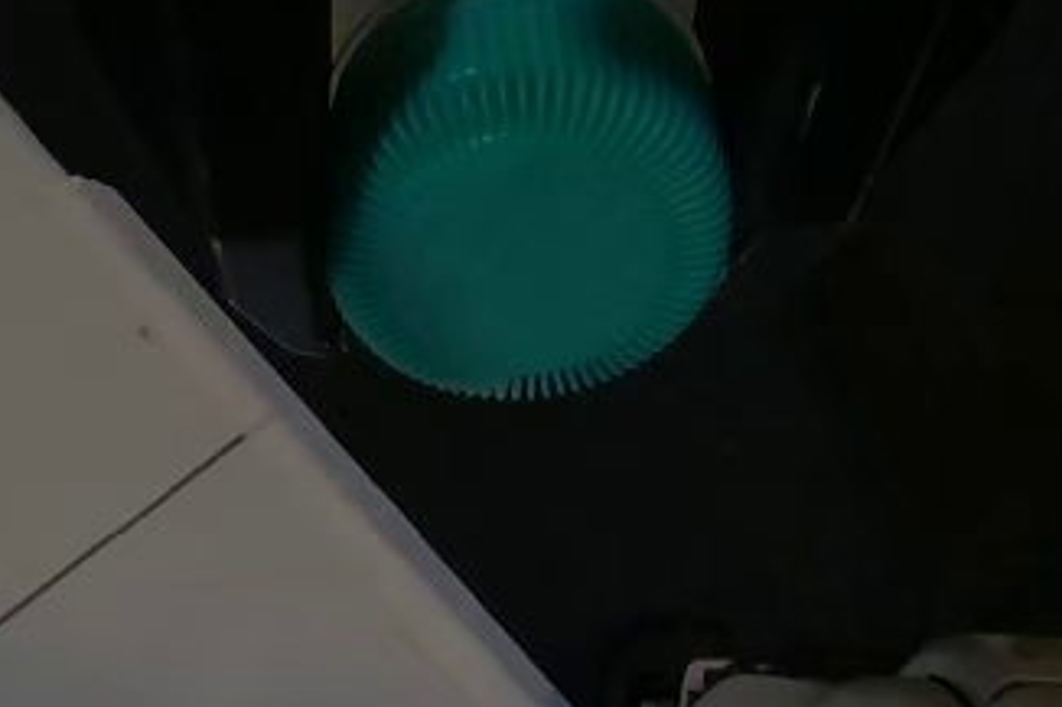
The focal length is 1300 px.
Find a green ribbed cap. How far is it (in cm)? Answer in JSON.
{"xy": [532, 197], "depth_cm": 8.2}
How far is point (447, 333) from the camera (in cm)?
8.9
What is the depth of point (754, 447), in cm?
62.1
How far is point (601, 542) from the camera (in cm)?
61.3
